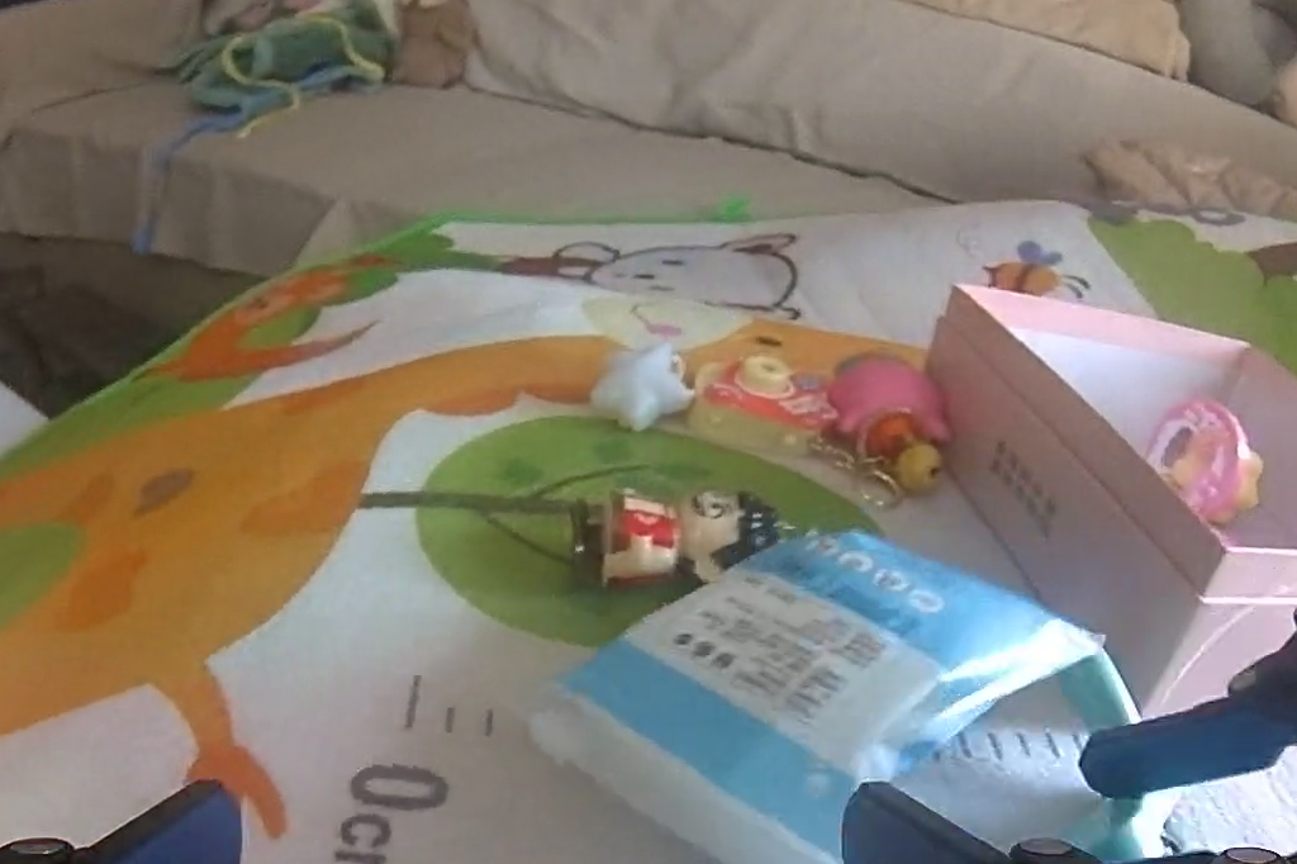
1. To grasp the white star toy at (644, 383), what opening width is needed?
Close to 4.1 cm.
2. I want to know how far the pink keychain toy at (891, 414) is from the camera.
35.2 cm, roughly.
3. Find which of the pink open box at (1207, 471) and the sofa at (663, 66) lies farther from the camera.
The sofa is more distant.
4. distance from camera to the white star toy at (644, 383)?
36.9 cm or so.
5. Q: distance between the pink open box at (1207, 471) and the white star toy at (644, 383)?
It comes to 25.1 cm.
